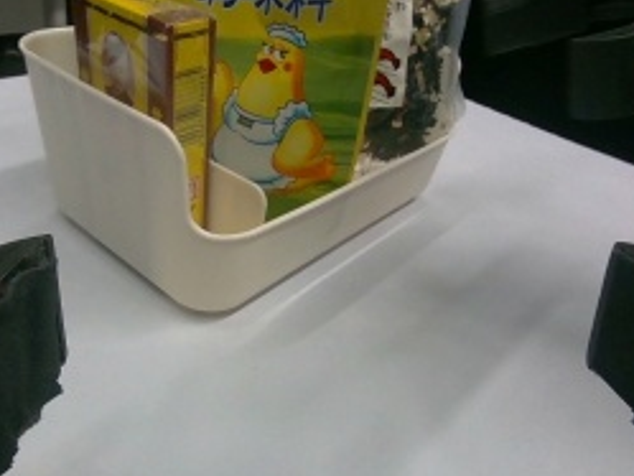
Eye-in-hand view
Along the camera's viewing axis, the point at [604, 342] is 0.089m out.
The point at [510, 141] sits 0.510m from the camera.
Straight-line distance, the point at [350, 423] to the point at [434, 131]: 0.196m.
The direct distance between the point at [604, 342] and the point at [510, 141] works out to 0.452m.
